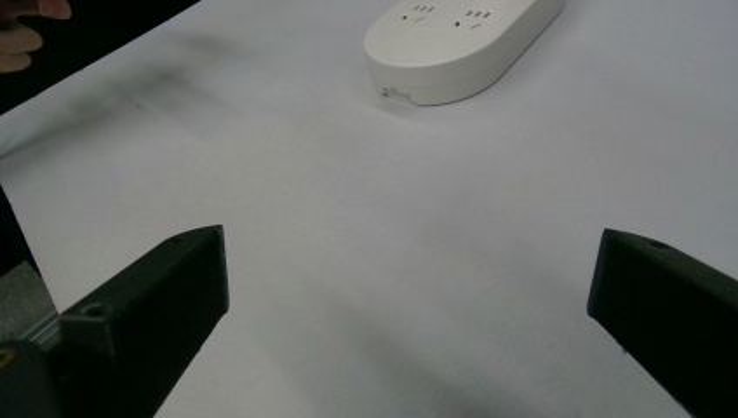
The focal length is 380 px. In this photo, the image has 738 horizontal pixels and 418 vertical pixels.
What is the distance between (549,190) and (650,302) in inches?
4.93

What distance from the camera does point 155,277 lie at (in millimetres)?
68

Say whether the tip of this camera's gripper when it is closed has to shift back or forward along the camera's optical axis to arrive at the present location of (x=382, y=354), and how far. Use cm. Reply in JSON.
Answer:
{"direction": "forward", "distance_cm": 4.5}

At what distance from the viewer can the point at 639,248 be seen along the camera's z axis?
0.070m

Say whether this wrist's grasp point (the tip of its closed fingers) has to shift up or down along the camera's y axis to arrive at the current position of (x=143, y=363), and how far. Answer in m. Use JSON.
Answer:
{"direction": "down", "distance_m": 0.020}

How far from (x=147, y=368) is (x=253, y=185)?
19.2cm

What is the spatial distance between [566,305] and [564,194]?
0.057 metres

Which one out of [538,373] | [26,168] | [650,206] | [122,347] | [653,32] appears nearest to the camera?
[122,347]

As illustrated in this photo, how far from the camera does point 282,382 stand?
162 millimetres

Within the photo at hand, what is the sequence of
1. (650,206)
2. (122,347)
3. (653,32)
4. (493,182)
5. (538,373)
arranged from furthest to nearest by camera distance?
(653,32) → (493,182) → (650,206) → (538,373) → (122,347)

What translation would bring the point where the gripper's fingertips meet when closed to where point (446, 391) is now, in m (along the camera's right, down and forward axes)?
(0.021, 0.062, 0.030)

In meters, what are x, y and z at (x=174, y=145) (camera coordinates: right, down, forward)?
(-0.157, -0.051, 0.306)

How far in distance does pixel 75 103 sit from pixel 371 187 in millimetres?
397

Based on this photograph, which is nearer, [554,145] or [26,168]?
[554,145]

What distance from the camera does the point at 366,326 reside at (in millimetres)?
167

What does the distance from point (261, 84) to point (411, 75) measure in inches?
6.14

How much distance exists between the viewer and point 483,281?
6.52 inches

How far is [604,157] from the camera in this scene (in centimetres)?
18.8

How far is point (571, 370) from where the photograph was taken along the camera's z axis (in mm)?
135

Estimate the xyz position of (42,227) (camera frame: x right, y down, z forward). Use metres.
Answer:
(-0.245, 0.014, 0.283)

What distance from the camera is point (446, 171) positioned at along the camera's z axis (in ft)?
0.690

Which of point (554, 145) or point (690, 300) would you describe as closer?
point (690, 300)

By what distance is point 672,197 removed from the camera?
165 millimetres

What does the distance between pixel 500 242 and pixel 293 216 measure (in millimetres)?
115

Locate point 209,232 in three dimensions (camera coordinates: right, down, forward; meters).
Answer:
(-0.036, 0.006, 0.087)

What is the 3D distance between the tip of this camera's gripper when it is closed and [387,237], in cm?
8.2

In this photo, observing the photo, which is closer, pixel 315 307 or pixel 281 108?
pixel 315 307
